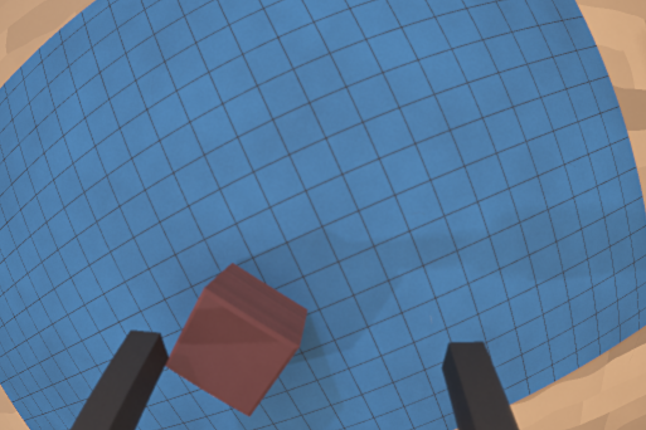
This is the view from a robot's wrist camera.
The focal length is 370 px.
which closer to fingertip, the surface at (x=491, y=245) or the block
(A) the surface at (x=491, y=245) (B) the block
B

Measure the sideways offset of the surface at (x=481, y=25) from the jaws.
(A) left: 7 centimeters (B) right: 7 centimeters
B

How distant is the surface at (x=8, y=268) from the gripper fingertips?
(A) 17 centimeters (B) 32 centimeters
A

